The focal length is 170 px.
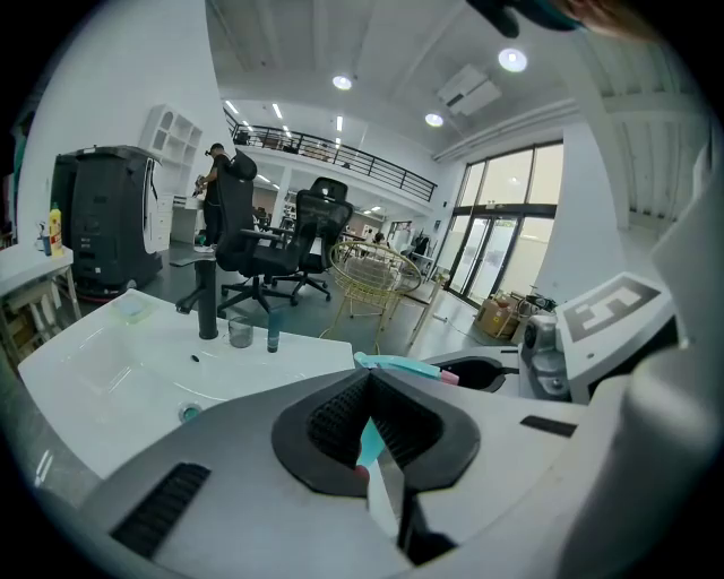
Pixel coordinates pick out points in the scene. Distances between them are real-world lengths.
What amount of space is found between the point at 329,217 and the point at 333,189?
0.765ft

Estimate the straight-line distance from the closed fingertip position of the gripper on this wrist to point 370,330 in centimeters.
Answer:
138.3

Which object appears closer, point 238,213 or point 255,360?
point 255,360

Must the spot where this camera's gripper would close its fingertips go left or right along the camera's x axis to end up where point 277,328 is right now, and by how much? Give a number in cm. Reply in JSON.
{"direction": "left", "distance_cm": 18.4}

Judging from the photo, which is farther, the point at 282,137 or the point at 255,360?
the point at 282,137

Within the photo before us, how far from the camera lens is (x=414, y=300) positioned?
4.575 ft

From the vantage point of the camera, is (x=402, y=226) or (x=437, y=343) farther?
(x=402, y=226)

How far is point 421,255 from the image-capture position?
5.245 metres

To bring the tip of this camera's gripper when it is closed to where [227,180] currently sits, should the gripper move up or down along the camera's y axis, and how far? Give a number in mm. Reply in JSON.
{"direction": "up", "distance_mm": 692}

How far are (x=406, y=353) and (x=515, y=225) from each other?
380.3cm

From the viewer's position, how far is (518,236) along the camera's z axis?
9.254ft

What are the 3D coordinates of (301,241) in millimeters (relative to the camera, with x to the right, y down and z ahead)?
(-545, -398, 1379)

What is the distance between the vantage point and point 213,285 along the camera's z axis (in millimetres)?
266

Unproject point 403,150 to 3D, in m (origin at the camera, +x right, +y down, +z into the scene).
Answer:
(1.285, -4.657, 4.808)

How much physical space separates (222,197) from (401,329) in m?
1.775

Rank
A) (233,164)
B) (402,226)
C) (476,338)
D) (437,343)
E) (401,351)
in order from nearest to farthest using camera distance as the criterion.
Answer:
(233,164) → (401,351) → (437,343) → (476,338) → (402,226)

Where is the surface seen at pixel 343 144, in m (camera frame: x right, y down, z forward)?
(-0.753, -4.924, 4.794)

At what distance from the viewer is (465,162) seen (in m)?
4.355

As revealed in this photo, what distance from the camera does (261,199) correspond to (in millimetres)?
5273

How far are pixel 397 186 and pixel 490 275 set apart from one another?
4.035m

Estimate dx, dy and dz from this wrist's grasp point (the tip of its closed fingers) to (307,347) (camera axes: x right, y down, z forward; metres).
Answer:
(-0.144, 0.087, 0.264)

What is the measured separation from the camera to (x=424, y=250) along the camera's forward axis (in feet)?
17.270

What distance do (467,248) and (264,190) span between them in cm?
700.6

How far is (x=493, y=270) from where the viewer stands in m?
3.360

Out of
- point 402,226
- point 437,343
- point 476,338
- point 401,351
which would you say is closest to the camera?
point 401,351

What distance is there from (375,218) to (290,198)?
3284 millimetres

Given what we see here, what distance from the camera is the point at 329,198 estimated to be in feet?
4.127
